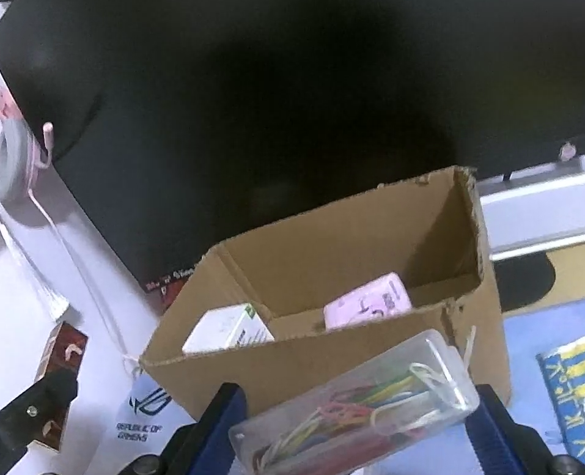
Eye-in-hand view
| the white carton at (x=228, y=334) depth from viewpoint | 0.26 m |
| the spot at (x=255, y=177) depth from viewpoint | 0.31 m |
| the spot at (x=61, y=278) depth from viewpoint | 0.43 m |
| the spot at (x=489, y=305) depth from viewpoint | 0.15 m |
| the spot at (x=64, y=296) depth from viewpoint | 0.42 m |
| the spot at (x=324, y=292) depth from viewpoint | 0.35 m |
